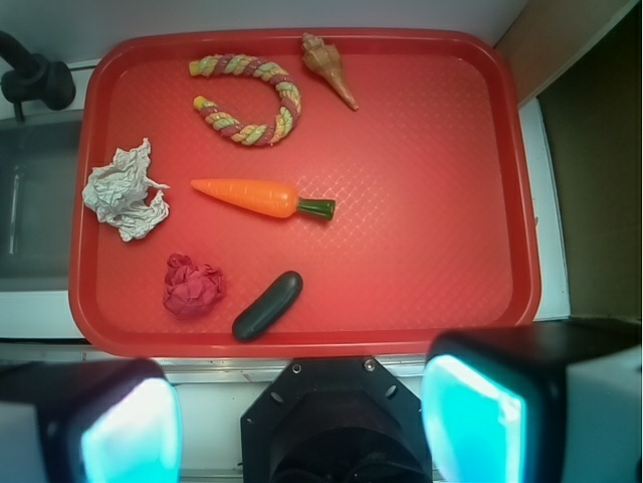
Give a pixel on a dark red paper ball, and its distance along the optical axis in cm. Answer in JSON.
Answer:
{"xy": [193, 287], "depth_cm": 25.0}

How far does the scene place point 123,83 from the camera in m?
0.30

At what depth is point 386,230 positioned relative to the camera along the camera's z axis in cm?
29.1

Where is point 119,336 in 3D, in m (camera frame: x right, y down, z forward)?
(-0.156, 0.075, 0.269)

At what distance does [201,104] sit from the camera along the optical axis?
29.4 centimetres

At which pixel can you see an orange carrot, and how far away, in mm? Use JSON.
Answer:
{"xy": [262, 197], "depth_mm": 274}

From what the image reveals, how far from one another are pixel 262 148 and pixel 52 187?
201 millimetres

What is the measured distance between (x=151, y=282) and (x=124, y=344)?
5.5 centimetres

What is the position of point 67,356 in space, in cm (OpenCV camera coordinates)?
(-21.1, 9.8, 28.0)

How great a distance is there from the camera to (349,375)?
257 millimetres

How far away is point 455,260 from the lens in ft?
0.95

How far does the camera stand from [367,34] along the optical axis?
30.1 cm

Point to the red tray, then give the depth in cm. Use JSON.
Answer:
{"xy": [432, 201], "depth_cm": 29.4}

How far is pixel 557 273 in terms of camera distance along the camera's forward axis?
29.2cm

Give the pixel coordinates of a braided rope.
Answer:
(290,102)

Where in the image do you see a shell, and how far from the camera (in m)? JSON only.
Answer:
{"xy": [329, 65], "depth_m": 0.296}

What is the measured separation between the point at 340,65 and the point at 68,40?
26.2cm

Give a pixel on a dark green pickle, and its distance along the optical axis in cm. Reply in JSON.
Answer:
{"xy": [268, 305], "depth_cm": 26.2}

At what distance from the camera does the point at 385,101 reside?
0.996 feet

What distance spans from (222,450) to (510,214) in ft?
1.07
